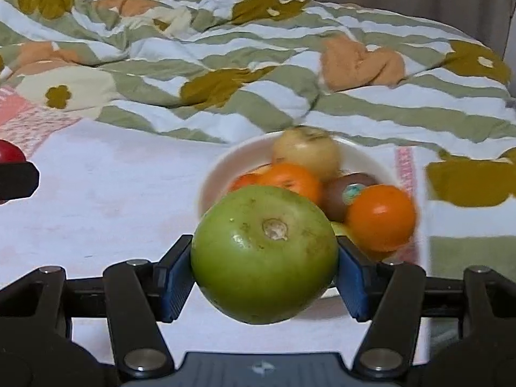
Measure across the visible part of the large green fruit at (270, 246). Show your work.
Physical span ≈ 4.4 cm
Edge pixels: (208, 299), (317, 207)
Apparent span = √((317 − 208)² + (299 − 207)²) = 143 px
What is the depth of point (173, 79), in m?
0.895
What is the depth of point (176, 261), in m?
0.113
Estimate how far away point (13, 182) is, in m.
0.166
